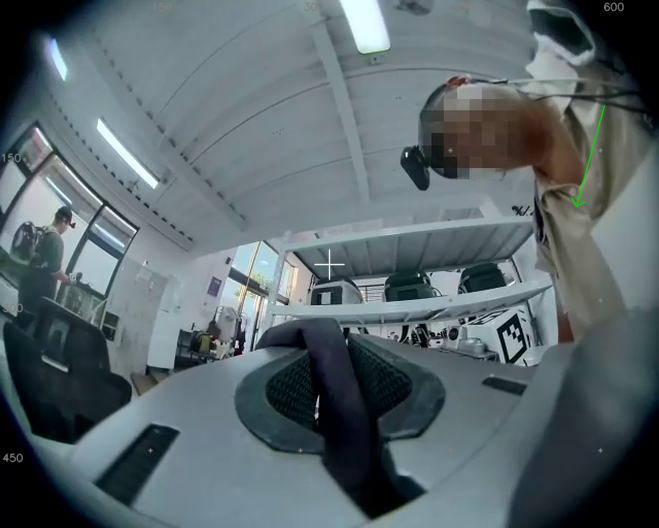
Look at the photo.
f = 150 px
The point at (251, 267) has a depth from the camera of 4.9 metres.
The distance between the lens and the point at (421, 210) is 1.6 metres.
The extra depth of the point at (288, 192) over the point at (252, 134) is 0.7 metres.
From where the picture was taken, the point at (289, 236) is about 1.1 metres away.
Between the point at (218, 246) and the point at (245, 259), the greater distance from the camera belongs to the point at (245, 259).
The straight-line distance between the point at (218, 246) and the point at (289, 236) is 2.4 metres.
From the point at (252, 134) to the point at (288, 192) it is 0.8 metres.
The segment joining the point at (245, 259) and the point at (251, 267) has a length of 0.4 metres.
